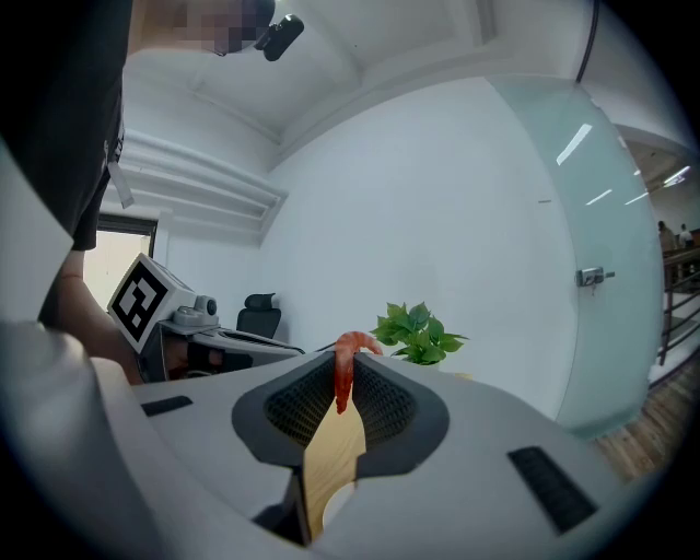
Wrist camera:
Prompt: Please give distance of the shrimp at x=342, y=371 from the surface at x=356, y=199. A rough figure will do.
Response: Somewhere around 113 centimetres.

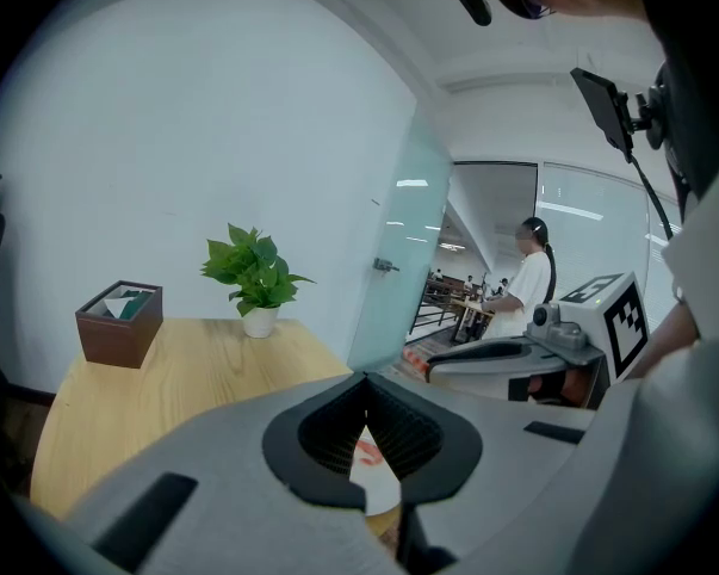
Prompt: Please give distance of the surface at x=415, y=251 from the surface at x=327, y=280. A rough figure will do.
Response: Somewhere around 92 centimetres.

